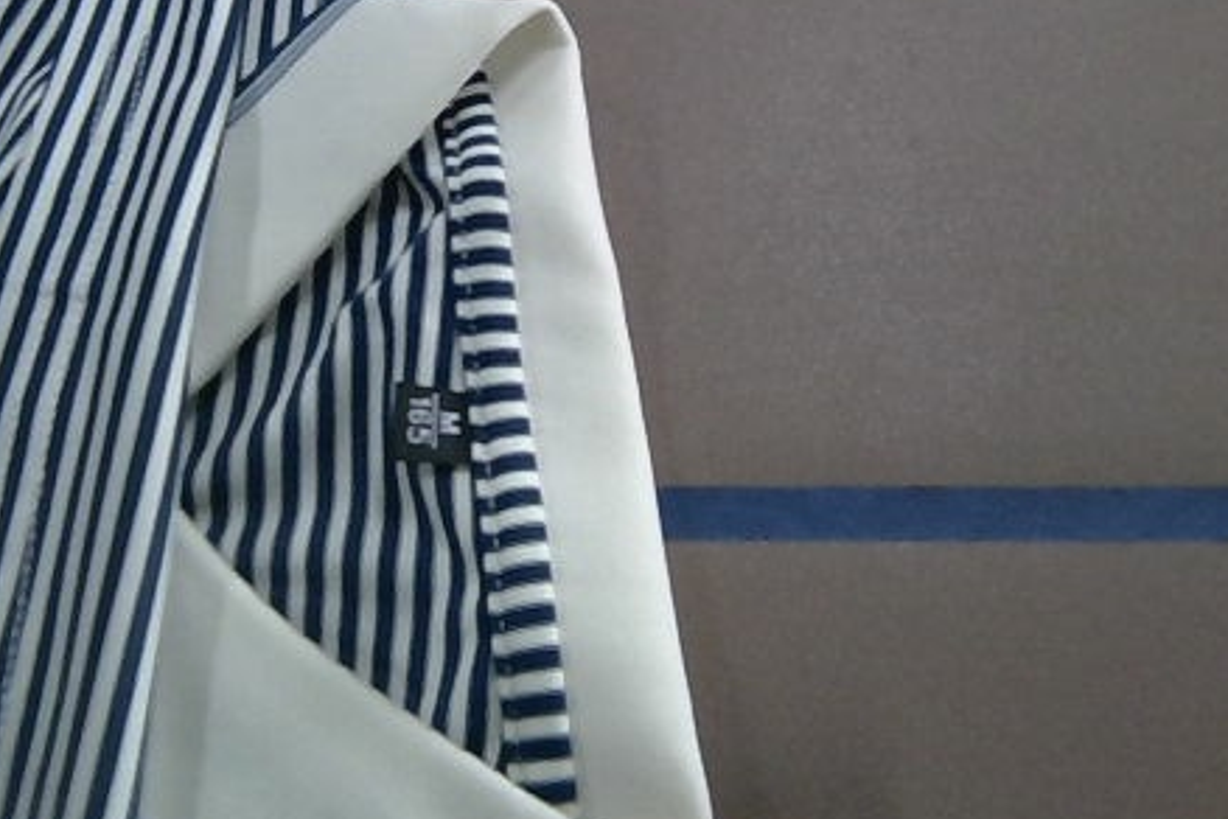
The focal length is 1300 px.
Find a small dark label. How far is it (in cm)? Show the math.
Position in the image: (427, 419)
Opposite edges: (391, 424), (466, 424)
Size in the image = 466 − 391 = 75 px
Actual size ≈ 1.3 cm
Distance = focal length × actual size / size in the image = 1300 × 1.3 / 75 = 22.5 cm
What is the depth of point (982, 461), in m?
0.23
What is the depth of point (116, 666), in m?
0.20
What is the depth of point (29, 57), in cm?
26.4
